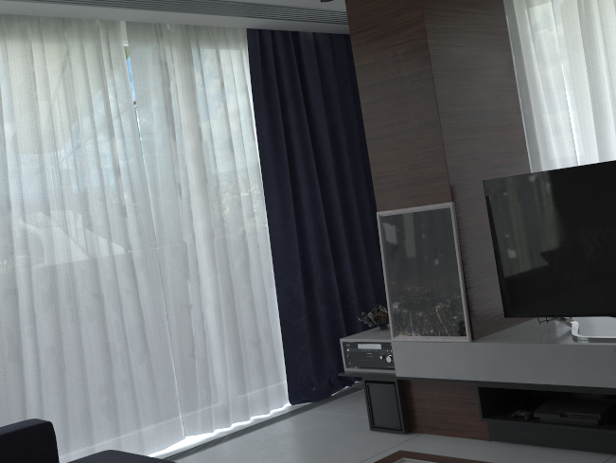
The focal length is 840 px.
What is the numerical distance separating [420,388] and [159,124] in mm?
2198

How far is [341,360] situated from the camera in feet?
19.7

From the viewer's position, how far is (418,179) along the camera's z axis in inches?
173

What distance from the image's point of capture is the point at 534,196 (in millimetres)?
4112

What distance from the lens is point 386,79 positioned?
4.45m

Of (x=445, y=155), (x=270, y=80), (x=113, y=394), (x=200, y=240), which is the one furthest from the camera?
(x=270, y=80)

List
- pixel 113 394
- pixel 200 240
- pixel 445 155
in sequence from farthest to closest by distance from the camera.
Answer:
pixel 200 240 → pixel 113 394 → pixel 445 155

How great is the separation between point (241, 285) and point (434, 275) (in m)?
1.53

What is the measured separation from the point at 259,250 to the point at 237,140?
2.44ft

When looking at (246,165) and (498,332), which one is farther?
(246,165)

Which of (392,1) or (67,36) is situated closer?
(392,1)

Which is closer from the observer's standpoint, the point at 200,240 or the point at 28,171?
the point at 28,171

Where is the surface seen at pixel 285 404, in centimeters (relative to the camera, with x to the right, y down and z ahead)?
(-16, 116, 571)

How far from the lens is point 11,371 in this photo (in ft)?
14.1

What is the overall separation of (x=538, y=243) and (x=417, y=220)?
2.06ft

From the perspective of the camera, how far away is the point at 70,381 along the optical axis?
4.55m

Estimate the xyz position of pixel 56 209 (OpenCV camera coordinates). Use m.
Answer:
(-1.39, -0.12, 4.56)

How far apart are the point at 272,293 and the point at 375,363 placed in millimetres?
1112

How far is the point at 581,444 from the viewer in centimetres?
395

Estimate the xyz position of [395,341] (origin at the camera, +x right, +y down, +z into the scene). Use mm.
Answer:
(467, 589, 4587)

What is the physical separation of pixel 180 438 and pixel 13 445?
57.9 inches

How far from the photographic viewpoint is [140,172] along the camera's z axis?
16.2 ft

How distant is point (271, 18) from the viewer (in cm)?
538
